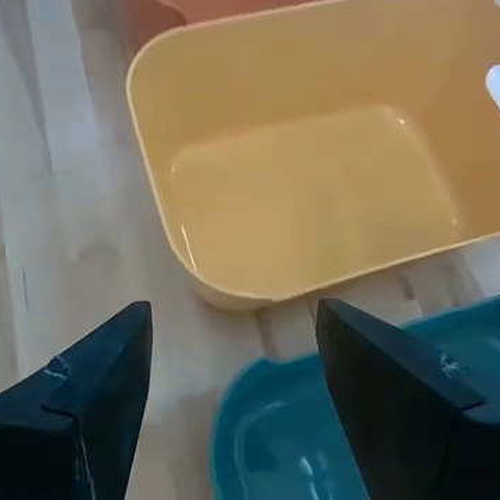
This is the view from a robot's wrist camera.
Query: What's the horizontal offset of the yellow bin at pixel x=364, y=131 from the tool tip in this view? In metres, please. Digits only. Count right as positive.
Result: 0.14
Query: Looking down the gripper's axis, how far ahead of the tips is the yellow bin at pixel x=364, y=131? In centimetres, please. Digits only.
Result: 32
